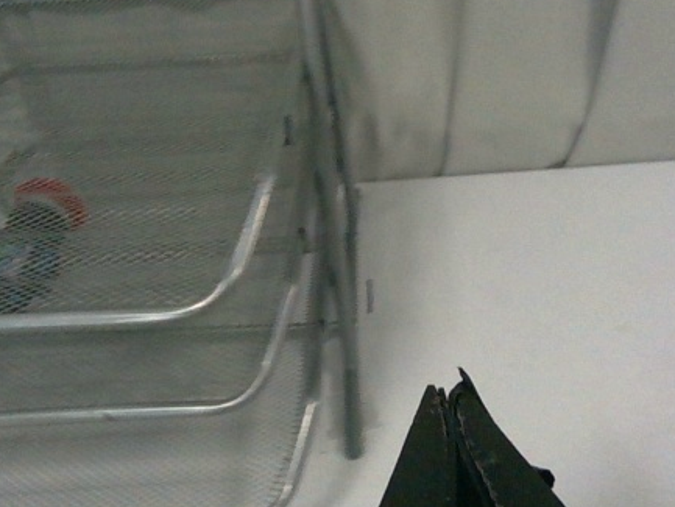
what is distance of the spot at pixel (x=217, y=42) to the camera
482 millimetres

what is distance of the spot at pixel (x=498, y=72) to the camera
504 millimetres

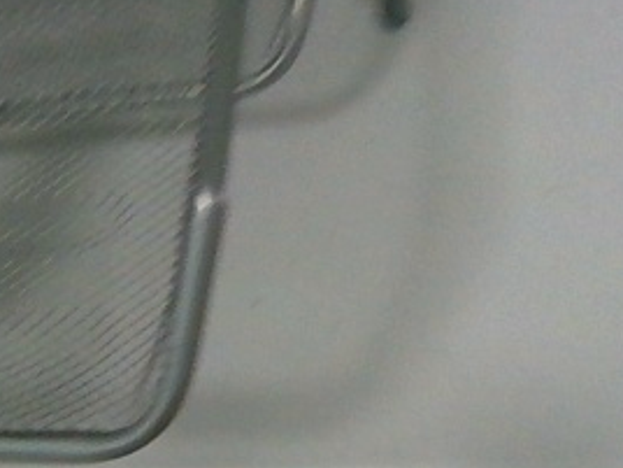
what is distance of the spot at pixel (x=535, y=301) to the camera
288 millimetres

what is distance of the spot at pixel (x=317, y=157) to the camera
334 millimetres

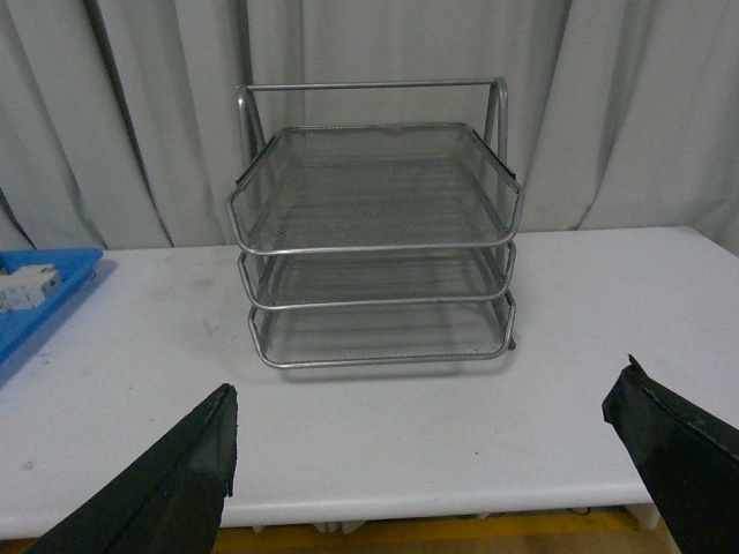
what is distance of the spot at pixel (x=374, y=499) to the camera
363 millimetres

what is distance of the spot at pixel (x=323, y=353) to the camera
520 millimetres

